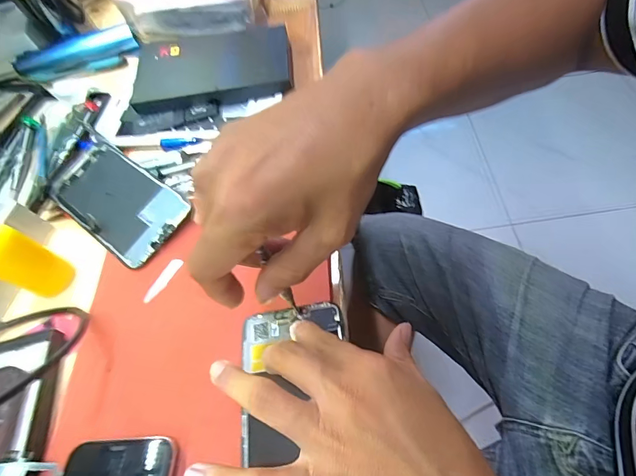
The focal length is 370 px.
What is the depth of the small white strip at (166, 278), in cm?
30.8
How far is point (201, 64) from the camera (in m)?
0.42
